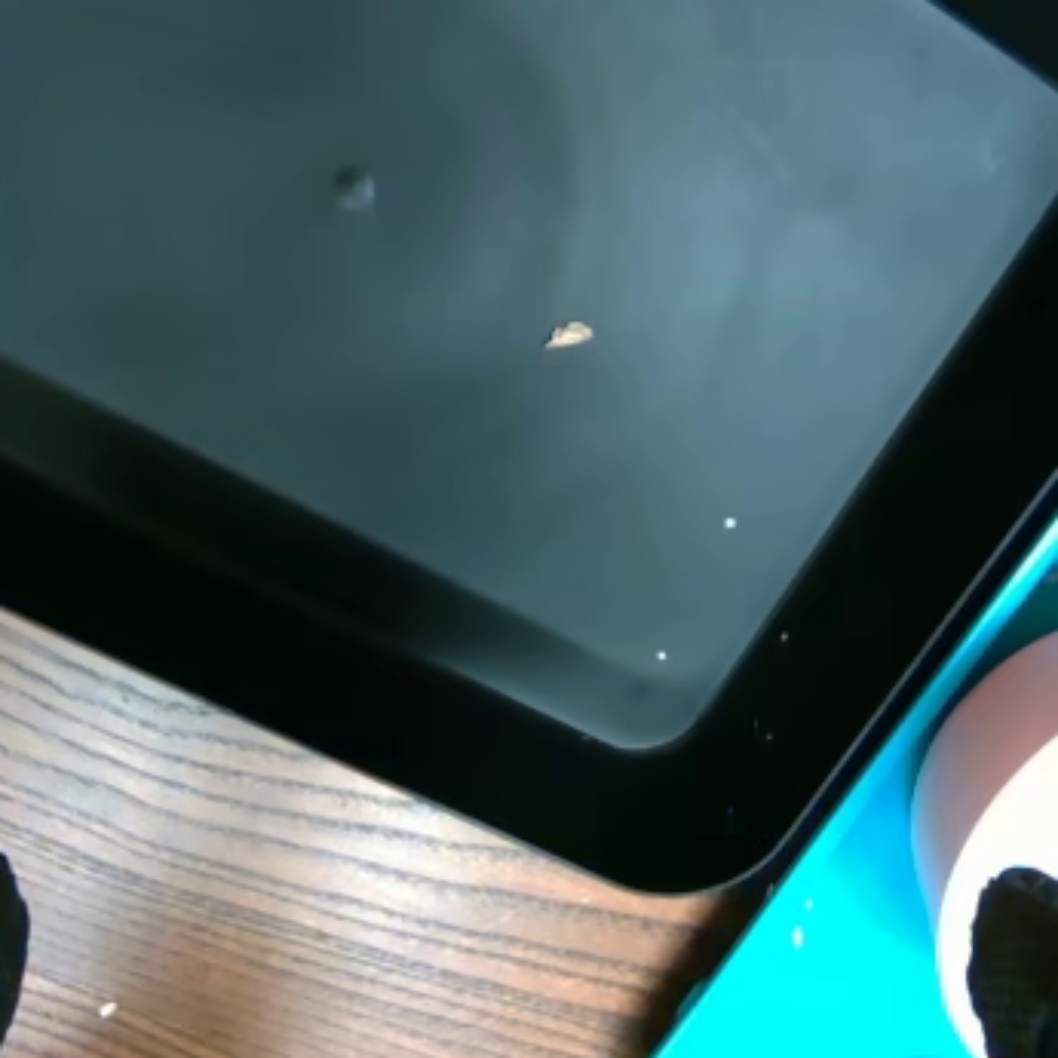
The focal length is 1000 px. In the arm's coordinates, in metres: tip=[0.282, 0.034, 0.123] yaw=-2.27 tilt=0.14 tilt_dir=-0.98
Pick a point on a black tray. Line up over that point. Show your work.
Black tray: at (645, 755)
Going straight down, the gripper lands at: (475, 525)
Gap right in the picture ≈ 0.040 m
Gap up in the picture ≈ -0.057 m
Picture right, in the arm's axes = (cos(yaw), sin(yaw)) = (cos(-2.27), sin(-2.27)) = (-0.644, -0.765)
Picture up, in the arm's axes = (-sin(yaw), cos(yaw)) = (0.765, -0.644)
Move = gap right × picture right + gap up × picture up = 0.040 × (-0.644, -0.765) + (-0.057) × (0.765, -0.644) = (-0.069, 0.006) m
Target = tip + move = (0.282, 0.034) + (-0.069, 0.006) = (0.213, 0.040) m
Length of the move = √((-0.069)² + 0.006²) = 0.069 m
Already lined up (within 0.02 m)? 0.069 ≥ 0.02, so no
